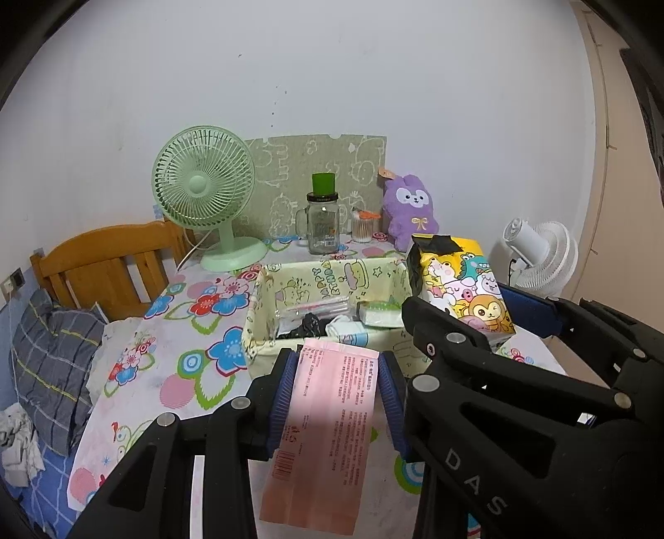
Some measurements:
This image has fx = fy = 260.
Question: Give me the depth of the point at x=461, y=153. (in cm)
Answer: 62.0

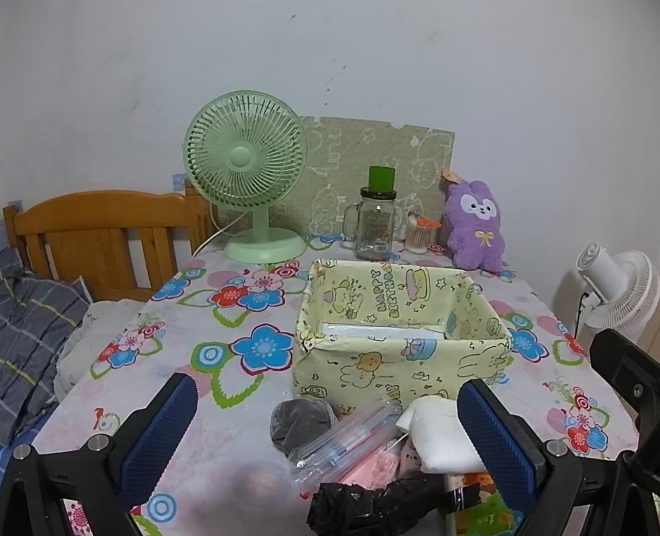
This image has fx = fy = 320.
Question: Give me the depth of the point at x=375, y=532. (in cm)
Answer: 14.8

